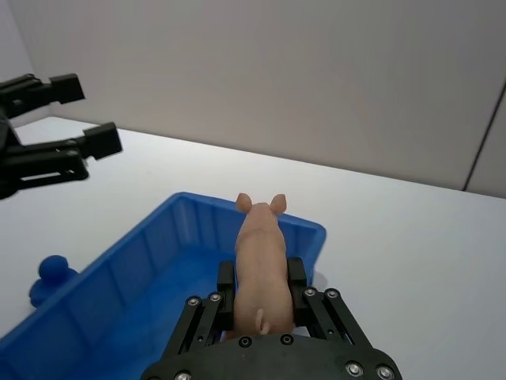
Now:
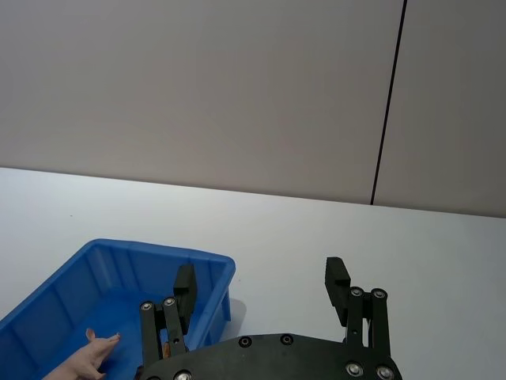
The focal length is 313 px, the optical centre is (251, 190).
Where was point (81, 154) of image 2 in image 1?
[160, 114]
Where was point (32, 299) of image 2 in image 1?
[126, 240]
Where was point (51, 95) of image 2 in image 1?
[138, 53]
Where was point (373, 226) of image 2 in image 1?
[470, 215]
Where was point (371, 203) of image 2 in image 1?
[464, 189]
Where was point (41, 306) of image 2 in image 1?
[132, 248]
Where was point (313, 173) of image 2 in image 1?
[402, 151]
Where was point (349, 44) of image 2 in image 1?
out of view
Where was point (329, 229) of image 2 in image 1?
[417, 212]
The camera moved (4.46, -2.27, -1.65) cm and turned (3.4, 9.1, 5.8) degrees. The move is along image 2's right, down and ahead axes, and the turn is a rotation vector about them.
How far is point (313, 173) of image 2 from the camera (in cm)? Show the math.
Same point in image 1: (402, 151)
Lens distortion: small
Without the rotation = (402, 151) rotated by (-3.4, -9.1, -5.8) degrees = (341, 160)
Disparity in x = 341 - 313 = 28 px
Pixels from centre = 341 - 251 = 90 px
Depth = (focal length * move right - pixels from centre * move ahead) / disparity = (313 * 4.46 - 90 * (-1.65)) / 28 = (1395.98 - (-148.5)) / 28 = 1544.48 / 28 = 55.2 cm
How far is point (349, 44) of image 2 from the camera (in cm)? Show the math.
Same point in image 1: out of view, so can't triangulate
Depth by eye ≈ 43.6 cm
